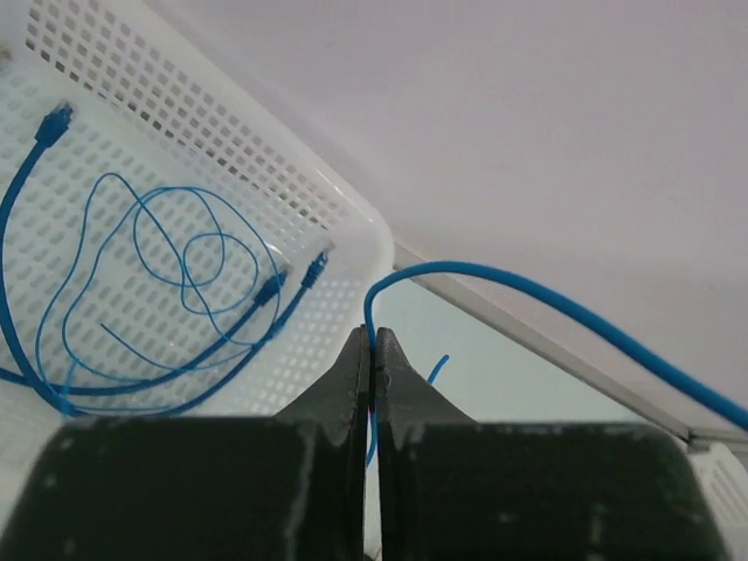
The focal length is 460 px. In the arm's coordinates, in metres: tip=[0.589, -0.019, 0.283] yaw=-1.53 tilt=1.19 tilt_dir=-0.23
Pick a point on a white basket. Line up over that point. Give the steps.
White basket: pixel (161, 119)
Going straight down, the gripper lands at: (197, 369)
Error right in the image ≈ -0.050 m
Error up in the image ≈ 0.179 m
Image right, in the arm's axes = (cos(yaw), sin(yaw)) = (cos(-1.53), sin(-1.53)) = (0.041, -0.999)
Image up, in the arm's axes = (-sin(yaw), cos(yaw)) = (0.999, 0.041)
Move = error right × image right + error up × image up = -0.050 × (0.041, -0.999) + 0.179 × (0.999, 0.041) = (0.177, 0.057) m
Goal = tip + move = (0.589, -0.019) + (0.177, 0.057) = (0.766, 0.038) m
Length of the move = √(0.177² + 0.057²) = 0.186 m
Lined up to begin with (within 0.02 m)? 0.186 ≥ 0.02, so no
